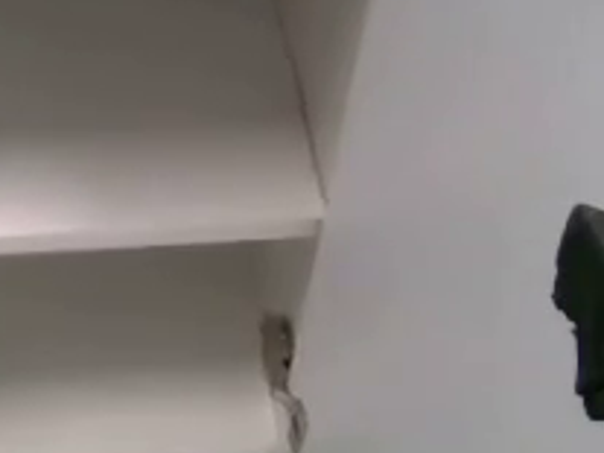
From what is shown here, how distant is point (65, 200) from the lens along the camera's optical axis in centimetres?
55.7

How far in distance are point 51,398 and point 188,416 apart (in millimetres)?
114

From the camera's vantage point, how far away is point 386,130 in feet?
1.48

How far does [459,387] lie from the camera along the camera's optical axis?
422 millimetres

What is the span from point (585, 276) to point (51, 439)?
26.55 inches

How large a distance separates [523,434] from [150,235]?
0.849 feet

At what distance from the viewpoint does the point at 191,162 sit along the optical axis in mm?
584

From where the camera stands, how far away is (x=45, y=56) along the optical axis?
635 mm

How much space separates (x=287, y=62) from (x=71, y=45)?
0.488ft

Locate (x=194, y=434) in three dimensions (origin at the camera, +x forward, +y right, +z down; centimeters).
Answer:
(75.4, -8.9, 16.7)

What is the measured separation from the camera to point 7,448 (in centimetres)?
72.9

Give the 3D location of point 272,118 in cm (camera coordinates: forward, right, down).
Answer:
(61.4, -2.1, -6.8)

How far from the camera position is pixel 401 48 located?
419 millimetres

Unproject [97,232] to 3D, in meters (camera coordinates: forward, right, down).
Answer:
(0.546, -0.121, 0.004)

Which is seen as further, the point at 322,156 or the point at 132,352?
the point at 132,352

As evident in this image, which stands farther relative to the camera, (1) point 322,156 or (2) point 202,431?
(2) point 202,431

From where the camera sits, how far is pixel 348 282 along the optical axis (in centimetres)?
54.0

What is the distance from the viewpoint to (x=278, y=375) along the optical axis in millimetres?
703

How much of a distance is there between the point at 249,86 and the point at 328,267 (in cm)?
14.1

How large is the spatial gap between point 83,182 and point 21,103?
0.272 ft
